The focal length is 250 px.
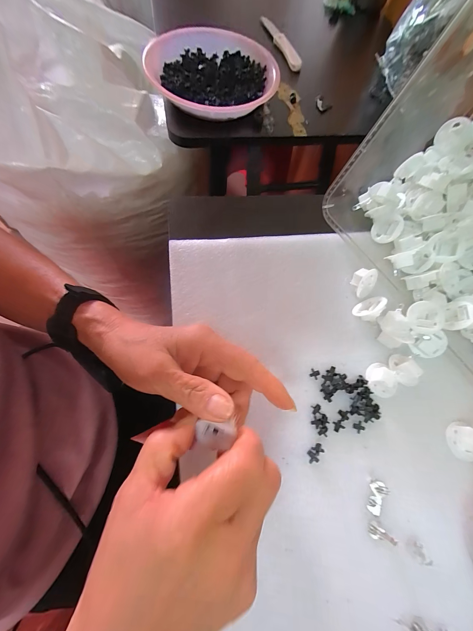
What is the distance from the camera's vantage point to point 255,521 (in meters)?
0.127

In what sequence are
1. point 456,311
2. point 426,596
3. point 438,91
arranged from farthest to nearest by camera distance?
1. point 438,91
2. point 456,311
3. point 426,596

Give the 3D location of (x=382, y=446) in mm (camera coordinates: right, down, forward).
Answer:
(132, 118, 223)

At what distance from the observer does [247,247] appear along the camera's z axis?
0.282 m

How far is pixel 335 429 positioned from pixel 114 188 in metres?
0.410

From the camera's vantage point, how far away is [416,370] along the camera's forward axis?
0.233m

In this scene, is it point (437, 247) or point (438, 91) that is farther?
point (438, 91)

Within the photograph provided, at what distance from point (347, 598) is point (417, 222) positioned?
36.0 cm

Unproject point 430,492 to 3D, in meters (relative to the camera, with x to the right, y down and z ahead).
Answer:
(0.169, 0.154, 0.216)

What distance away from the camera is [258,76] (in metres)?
0.372

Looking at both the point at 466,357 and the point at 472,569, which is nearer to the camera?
the point at 472,569

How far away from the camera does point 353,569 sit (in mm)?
192

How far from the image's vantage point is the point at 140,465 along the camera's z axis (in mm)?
143

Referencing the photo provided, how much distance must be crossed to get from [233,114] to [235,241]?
203 mm

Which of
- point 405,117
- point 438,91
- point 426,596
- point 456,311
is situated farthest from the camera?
point 405,117

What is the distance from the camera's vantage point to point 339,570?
19.1 centimetres

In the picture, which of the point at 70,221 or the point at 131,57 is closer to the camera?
the point at 70,221

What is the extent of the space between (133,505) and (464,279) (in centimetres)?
35.6

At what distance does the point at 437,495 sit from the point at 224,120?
494 mm

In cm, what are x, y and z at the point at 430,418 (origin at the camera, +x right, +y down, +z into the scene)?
(18.8, 9.9, 24.0)

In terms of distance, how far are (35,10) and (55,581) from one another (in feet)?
2.256

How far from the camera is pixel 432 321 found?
243 millimetres

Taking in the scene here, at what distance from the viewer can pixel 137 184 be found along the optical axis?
36.9 cm
